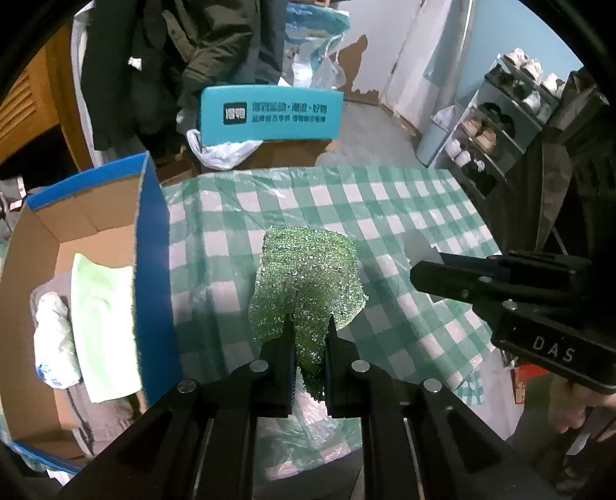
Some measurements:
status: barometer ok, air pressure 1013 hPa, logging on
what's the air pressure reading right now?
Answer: 1013 hPa
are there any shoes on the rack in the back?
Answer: yes, there are
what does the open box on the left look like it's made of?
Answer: It looks like it's made of cardboard.
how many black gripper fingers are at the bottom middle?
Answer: two
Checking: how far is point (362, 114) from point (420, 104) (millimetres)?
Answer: It comes to 468 millimeters.
